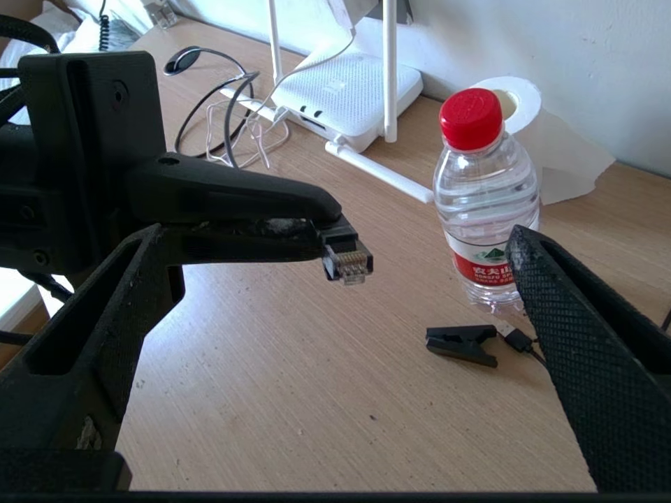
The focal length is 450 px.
**Question:** Out of the spot at (549, 183) and the spot at (230, 219), which is closer in?
**Answer:** The spot at (230, 219).

**Question:** Can you estimate how far the spot at (660, 278) is from the spot at (378, 76) (inches)? Roughly is fine. Spell it out.
**Answer:** Fourteen inches.

**Question:** Out of the spot at (529, 38) and the spot at (576, 334), which is closer in?
**Answer:** The spot at (576, 334).

**Question:** Guess how far the spot at (660, 278) is from the lens. Give it in inches. Roughly is fine. Spell it out.
**Answer:** Fourteen inches.

**Question:** Taking depth into account, what's the distance between the spot at (230, 219) and the spot at (576, 334) (inches)? Roughly is fine. Spell it out.
**Answer:** Five inches.

